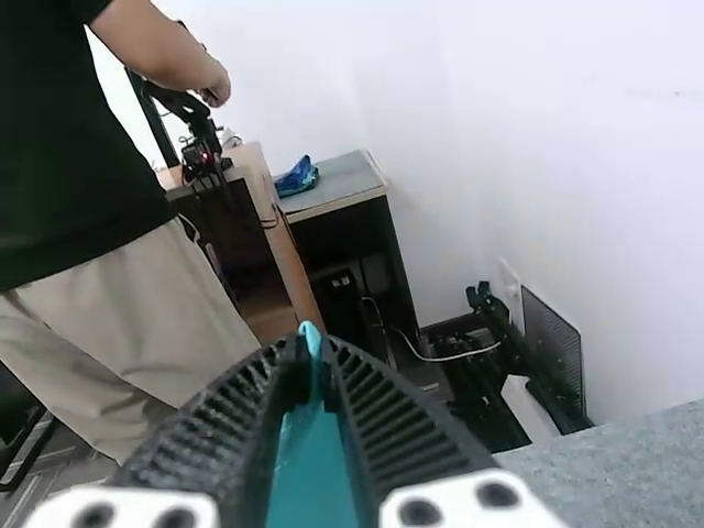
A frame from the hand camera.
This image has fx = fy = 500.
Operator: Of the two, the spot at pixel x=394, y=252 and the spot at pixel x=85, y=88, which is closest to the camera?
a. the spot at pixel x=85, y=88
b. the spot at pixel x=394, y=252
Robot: a
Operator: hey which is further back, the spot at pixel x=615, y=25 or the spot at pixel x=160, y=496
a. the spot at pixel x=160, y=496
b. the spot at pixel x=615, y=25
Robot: b
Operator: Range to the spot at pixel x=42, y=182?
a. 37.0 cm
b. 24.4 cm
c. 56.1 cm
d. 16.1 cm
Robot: c
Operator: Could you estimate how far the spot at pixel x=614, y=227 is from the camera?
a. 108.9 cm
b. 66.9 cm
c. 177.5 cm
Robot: b
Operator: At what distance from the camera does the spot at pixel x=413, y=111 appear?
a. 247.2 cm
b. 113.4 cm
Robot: b
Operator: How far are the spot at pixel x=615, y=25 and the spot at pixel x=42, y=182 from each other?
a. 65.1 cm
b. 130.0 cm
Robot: a
